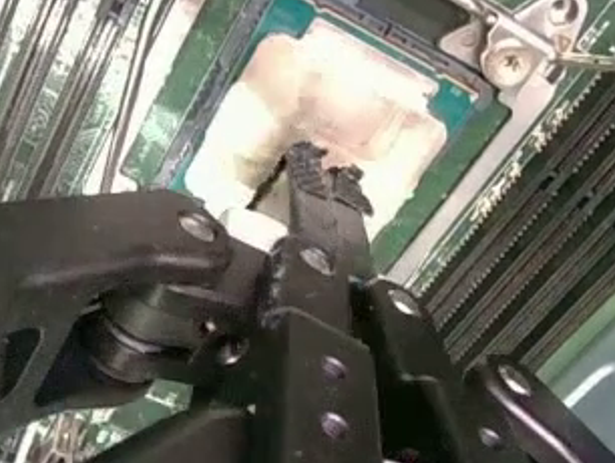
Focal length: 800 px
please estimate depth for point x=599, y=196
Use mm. 177
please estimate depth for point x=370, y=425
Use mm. 85
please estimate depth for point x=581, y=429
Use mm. 117
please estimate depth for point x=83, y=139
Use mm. 164
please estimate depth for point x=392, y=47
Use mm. 155
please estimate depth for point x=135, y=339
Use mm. 105
